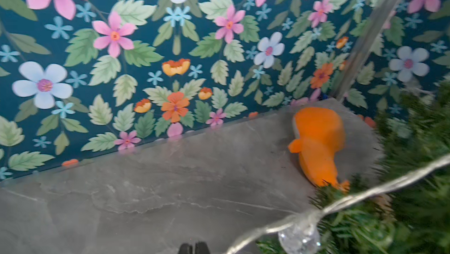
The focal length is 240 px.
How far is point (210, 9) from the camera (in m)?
0.464
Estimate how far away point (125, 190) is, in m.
0.489
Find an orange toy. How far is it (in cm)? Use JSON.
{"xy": [319, 126], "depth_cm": 56.4}
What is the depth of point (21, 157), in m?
0.481
